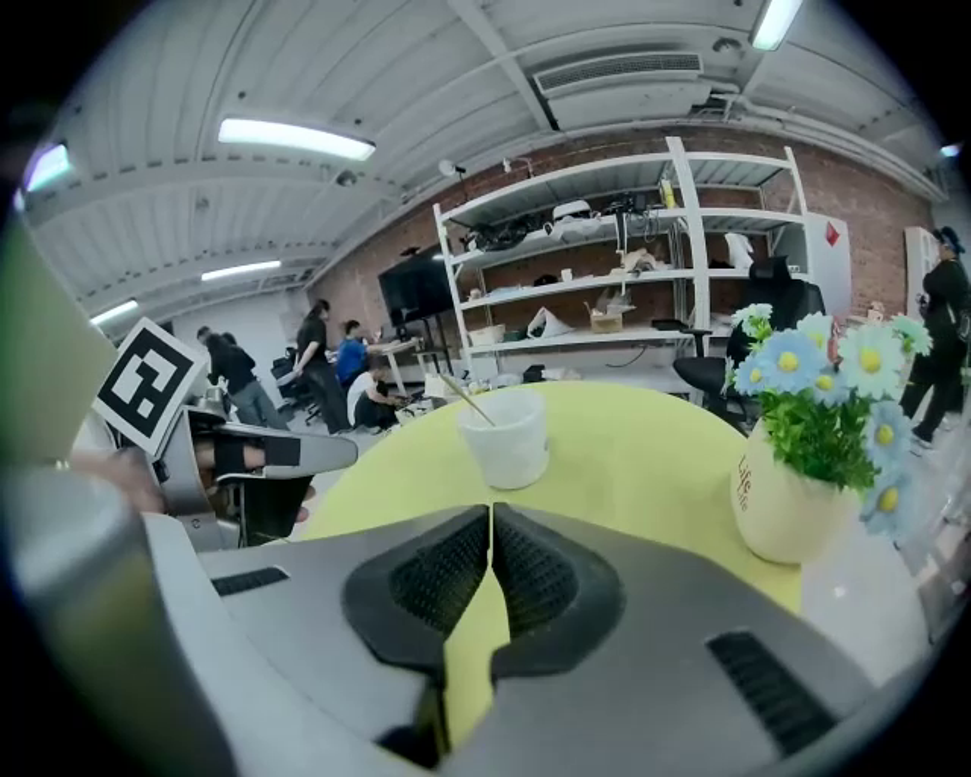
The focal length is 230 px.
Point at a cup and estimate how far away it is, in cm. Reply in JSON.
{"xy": [510, 451], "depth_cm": 23.7}
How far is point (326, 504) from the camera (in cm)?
29.2
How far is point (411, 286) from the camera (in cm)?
262.5
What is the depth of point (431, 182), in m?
2.380
